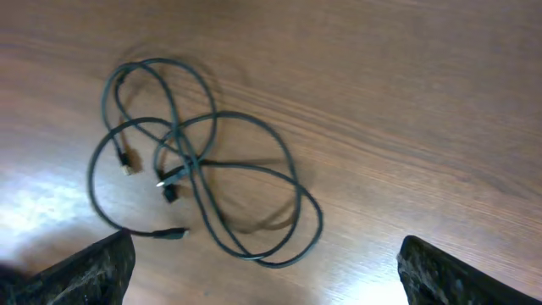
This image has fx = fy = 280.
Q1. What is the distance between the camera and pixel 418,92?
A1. 314 mm

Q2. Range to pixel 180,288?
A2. 363 mm

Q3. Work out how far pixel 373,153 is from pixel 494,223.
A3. 150 mm

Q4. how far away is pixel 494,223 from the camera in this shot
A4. 303 mm

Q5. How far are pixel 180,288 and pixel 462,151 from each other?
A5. 386 mm

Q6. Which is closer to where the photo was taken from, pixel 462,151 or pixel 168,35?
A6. Pixel 462,151

